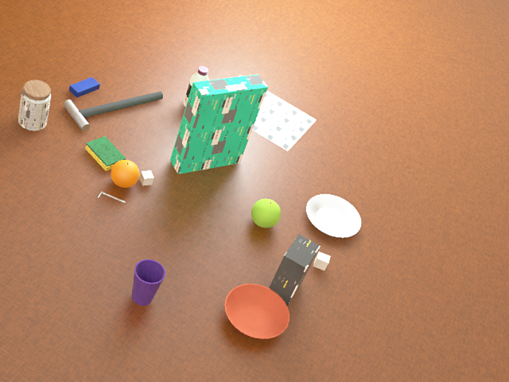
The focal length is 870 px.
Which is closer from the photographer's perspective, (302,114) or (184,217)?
(184,217)

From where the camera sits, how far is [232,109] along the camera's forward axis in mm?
2396

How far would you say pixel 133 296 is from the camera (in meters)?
2.129

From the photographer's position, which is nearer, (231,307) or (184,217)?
(231,307)

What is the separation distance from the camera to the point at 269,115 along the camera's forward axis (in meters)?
2.796

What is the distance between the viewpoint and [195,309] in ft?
7.127

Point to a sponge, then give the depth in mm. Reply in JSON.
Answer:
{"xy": [104, 152], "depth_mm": 2435}

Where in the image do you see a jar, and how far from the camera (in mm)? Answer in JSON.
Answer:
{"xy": [34, 105], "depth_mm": 2378}

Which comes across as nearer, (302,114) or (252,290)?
(252,290)

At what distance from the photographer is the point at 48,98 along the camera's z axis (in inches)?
94.37

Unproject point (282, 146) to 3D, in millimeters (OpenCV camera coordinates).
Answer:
(87, -137, 2708)

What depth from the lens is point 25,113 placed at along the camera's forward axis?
240.2 cm

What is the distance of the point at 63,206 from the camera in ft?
7.503

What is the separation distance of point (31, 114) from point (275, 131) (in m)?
0.763

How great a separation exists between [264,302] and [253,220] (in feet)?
0.891

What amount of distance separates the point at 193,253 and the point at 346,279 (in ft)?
1.403

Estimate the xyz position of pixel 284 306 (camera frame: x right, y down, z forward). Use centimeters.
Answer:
(7.6, 29.4, 222.1)

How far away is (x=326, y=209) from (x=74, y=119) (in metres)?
0.774

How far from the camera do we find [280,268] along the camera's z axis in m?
2.199
